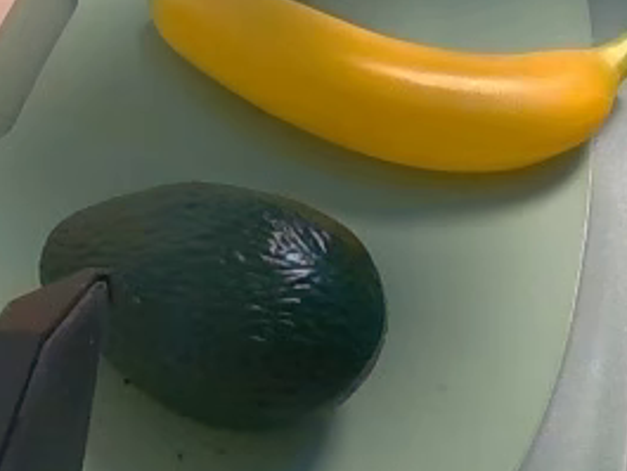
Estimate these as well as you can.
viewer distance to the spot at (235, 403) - 0.21 m
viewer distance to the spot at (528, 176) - 0.30 m
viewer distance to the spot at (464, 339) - 0.27 m
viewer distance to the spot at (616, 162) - 0.30 m
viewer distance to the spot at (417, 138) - 0.29 m
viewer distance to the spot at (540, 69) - 0.29 m
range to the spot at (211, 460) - 0.25 m
